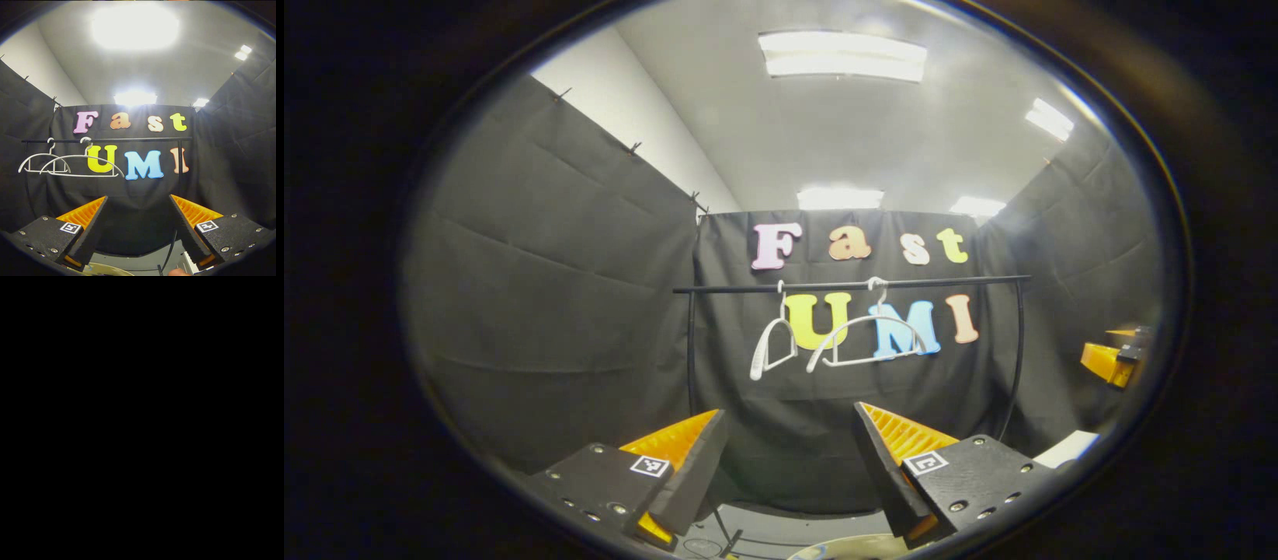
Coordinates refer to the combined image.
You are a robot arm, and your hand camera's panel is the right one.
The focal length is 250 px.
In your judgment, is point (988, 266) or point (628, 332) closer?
point (628, 332)

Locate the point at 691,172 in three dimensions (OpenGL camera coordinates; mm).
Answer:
(-770, 1080, -1830)

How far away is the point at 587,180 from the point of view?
675mm

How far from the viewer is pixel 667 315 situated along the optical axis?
1.072 metres

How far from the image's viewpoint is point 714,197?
7.421 feet

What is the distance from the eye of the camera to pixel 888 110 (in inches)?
61.90

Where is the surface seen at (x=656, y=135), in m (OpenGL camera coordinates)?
(-0.904, 1.221, -1.320)

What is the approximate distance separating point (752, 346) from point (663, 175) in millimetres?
1169

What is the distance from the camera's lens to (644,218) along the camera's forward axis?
3.350ft

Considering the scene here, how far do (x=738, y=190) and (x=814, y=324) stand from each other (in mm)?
2540

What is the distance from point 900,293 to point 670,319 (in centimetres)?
111.1

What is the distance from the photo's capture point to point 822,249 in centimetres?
130.5

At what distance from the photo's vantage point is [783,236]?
4.495 ft

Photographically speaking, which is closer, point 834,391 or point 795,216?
point 834,391

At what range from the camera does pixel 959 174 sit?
81.41 inches

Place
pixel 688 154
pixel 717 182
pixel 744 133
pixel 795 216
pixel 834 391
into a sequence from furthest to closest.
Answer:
1. pixel 717 182
2. pixel 744 133
3. pixel 688 154
4. pixel 795 216
5. pixel 834 391

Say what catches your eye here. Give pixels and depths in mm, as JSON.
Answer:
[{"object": "rail", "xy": [850, 287], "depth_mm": 530}]

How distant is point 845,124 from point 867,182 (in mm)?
1020
